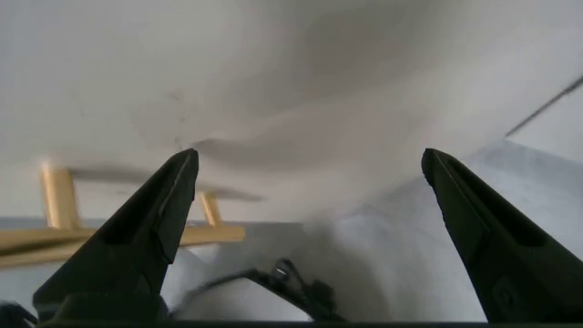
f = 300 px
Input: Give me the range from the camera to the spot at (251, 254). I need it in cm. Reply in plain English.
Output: Estimated at 82.4 cm.
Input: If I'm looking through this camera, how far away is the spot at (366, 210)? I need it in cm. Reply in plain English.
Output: Roughly 74.9 cm.
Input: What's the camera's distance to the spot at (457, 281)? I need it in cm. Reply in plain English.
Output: That's 65.0 cm.
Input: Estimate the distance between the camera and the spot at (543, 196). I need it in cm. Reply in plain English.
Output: Close to 63.0 cm.
